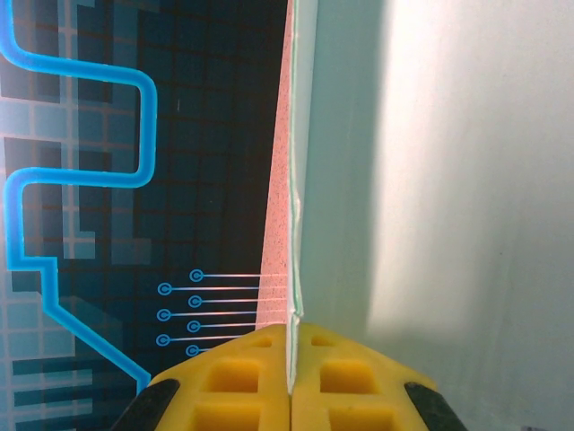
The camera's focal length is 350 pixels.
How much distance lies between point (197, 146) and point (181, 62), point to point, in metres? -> 0.10
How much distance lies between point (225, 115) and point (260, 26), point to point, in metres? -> 0.11
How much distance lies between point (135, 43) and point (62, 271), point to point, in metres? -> 0.27
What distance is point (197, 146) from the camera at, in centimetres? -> 42
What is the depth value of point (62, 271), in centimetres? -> 41
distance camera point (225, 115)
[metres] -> 0.42
